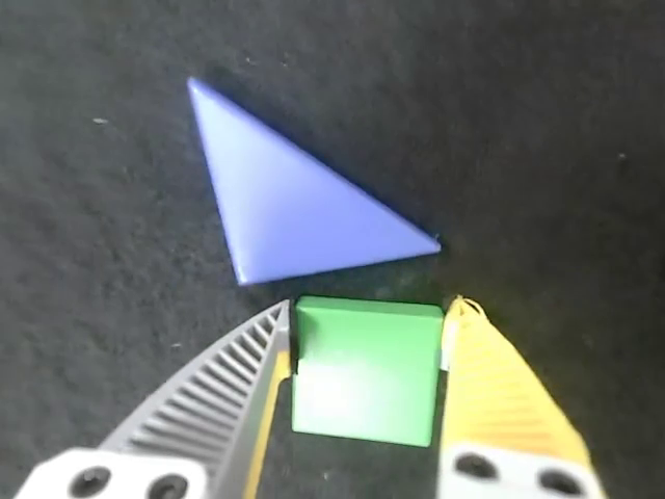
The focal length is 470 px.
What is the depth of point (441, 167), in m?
0.10
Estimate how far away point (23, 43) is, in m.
0.10
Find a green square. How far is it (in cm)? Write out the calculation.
Location: (364, 375)
Opposite edges: (358, 438), (369, 301)
Apparent span = √((369 - 358)² + (438 - 301)²) = 137 px
Real span ≈ 3.4 cm
Depth = focal length · real span / apparent span = 470 · 3.4 / 137 = 11.7 cm
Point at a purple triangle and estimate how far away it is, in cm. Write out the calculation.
Location: (292, 208)
Opposite edges: (237, 279), (317, 160)
Apparent span = √((317 - 237)² + (279 - 160)²) = 143 px
Real span ≈ 3.4 cm
Depth = focal length · real span / apparent span = 470 · 3.4 / 143 = 11.2 cm
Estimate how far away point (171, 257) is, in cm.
11.5
